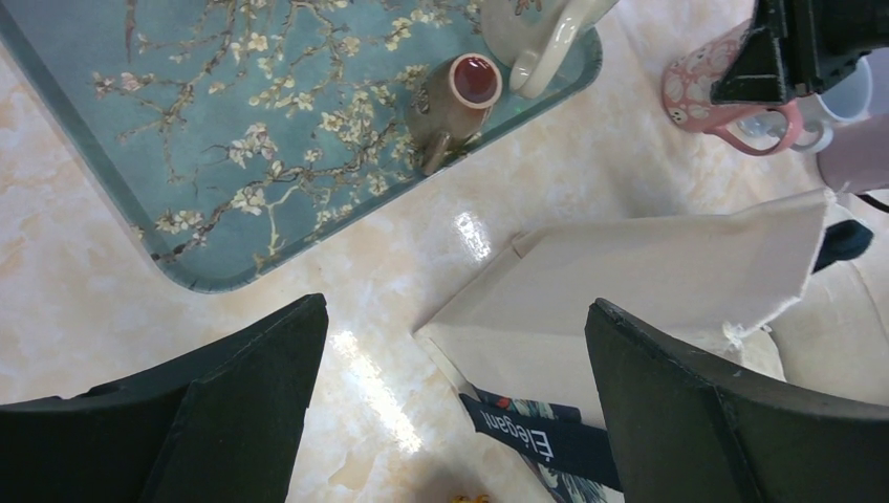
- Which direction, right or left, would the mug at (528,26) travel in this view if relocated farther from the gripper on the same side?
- right
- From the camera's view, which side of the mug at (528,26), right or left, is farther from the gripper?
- right
